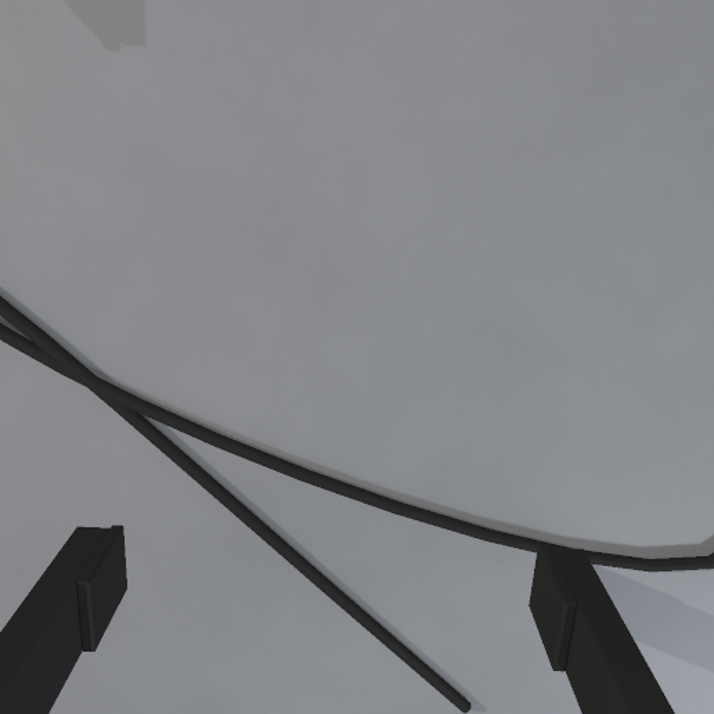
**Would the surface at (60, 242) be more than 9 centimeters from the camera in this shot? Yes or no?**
Yes

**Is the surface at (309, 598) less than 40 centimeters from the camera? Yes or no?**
Yes

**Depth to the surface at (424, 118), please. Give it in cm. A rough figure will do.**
Close to 18 centimeters.

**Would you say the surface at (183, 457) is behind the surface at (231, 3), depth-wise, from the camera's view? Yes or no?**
Yes

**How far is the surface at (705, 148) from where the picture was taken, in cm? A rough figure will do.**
Somewhere near 18 centimeters.

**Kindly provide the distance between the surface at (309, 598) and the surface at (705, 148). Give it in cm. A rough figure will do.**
The distance is about 18 centimeters.

